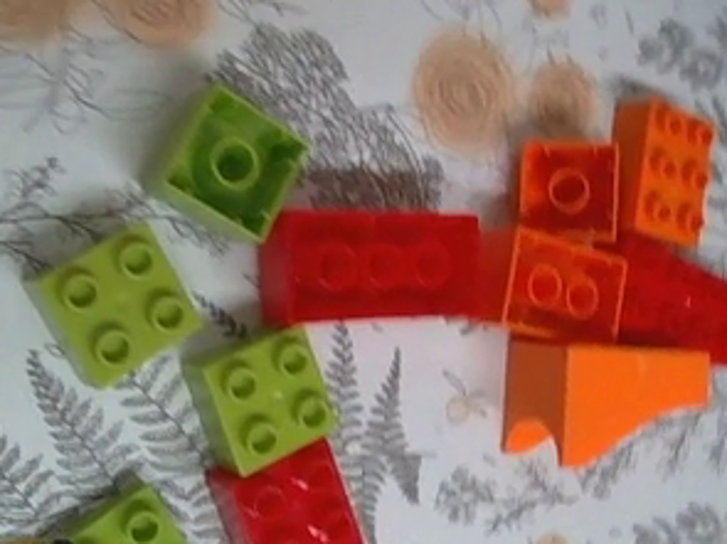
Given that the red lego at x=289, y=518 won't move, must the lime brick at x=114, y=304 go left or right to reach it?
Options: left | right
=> right
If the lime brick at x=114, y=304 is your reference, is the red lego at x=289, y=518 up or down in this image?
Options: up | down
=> down
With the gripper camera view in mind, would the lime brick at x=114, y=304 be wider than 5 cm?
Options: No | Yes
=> No
